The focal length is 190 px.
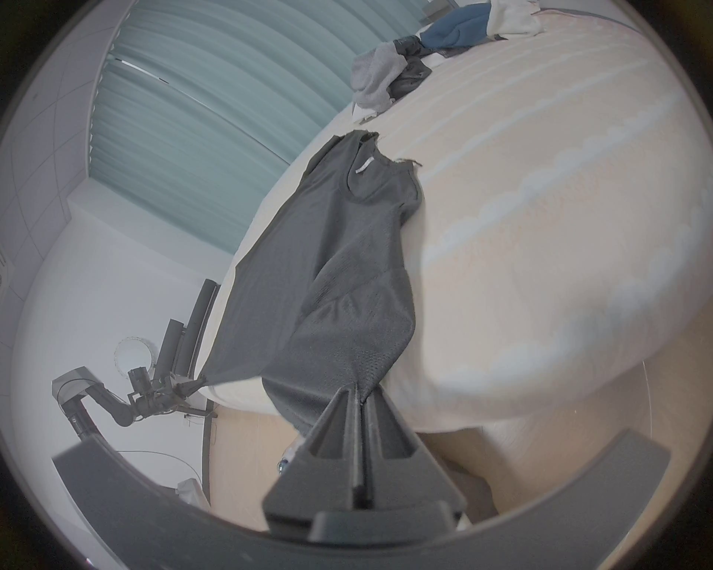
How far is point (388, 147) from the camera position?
8.64 inches

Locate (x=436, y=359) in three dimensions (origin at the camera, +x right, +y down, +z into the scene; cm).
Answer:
(4.0, 3.7, 8.9)

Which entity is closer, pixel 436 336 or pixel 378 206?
pixel 436 336

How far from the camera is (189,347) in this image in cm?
157.7

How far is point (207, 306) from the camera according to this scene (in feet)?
6.236

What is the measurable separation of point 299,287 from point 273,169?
178.1 centimetres

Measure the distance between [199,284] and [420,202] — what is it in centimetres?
264.8

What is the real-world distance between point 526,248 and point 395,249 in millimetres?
75

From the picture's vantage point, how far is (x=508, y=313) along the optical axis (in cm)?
7.2

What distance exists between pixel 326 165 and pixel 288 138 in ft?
4.575

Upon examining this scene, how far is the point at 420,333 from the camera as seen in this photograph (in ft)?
0.325

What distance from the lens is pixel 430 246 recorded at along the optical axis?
116mm

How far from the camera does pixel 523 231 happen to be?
0.076 m

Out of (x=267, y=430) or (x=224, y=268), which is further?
(x=224, y=268)

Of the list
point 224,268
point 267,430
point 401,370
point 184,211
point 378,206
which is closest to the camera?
point 401,370

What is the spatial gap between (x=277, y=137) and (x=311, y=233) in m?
1.623

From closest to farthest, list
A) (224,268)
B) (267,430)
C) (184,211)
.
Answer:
(267,430) < (184,211) < (224,268)

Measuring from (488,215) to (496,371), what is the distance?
8.3cm

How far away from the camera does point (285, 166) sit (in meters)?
1.477

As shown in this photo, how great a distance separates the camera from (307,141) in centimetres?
130.7

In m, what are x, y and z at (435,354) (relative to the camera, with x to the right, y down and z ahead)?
(0.040, 0.035, 0.090)

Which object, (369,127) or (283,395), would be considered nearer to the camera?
(283,395)

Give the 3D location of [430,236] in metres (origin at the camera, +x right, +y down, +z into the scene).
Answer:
(0.049, -0.032, 0.119)
